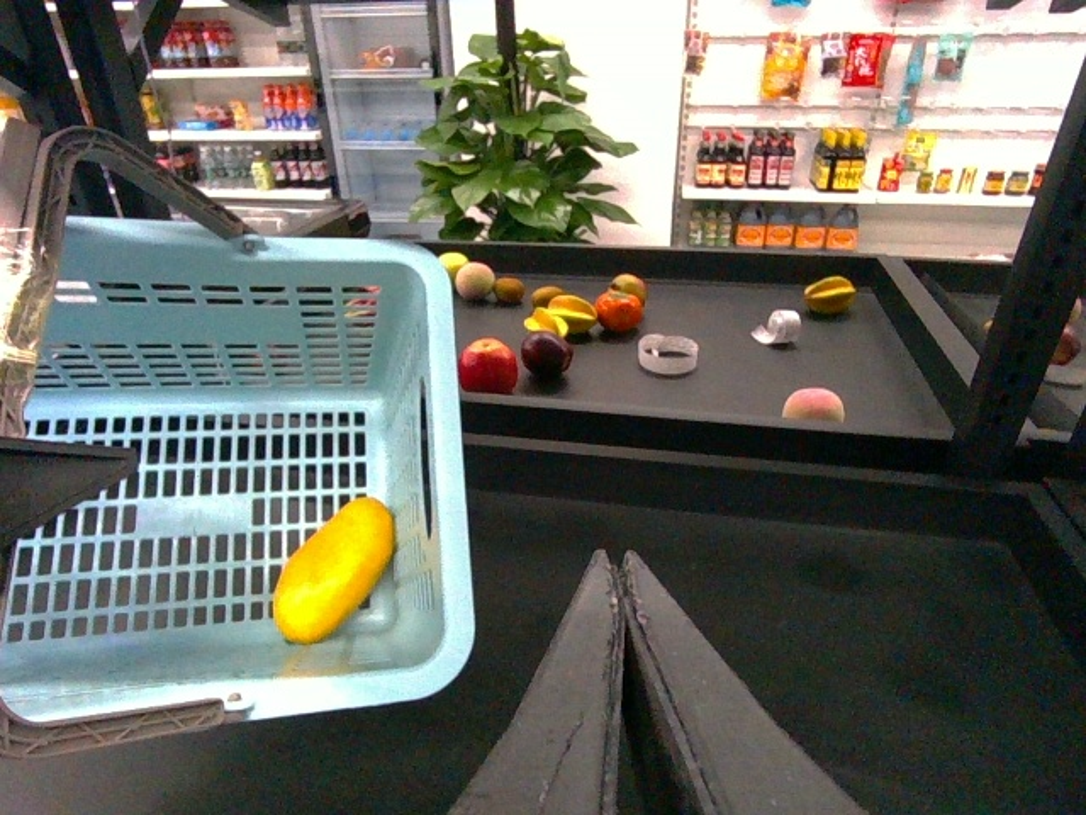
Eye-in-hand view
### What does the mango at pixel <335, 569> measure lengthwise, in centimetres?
Best guess, 11.7 cm.

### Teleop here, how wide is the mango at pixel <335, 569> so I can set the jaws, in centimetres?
Probably around 6.6 cm.

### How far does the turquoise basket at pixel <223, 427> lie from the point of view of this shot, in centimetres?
I'd estimate 59.0 cm.

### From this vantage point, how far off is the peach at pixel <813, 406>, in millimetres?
Depth: 921 mm.

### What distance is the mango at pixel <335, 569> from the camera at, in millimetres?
I'd estimate 505 mm.

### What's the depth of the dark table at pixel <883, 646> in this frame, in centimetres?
About 63.1 cm.

